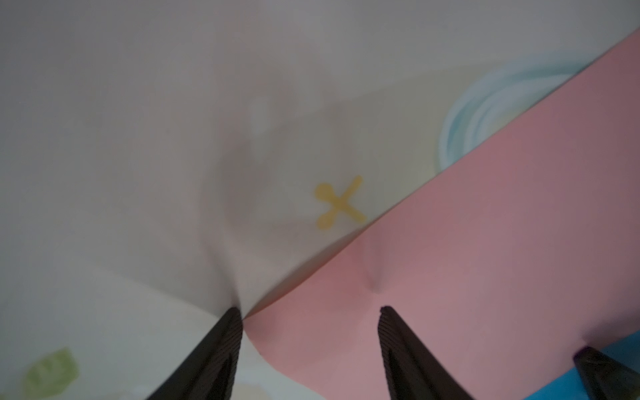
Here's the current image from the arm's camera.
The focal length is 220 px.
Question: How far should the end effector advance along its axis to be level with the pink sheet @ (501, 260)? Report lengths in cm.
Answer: 2.0 centimetres forward.

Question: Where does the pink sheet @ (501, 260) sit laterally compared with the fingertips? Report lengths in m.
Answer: My estimate is 0.090 metres right.

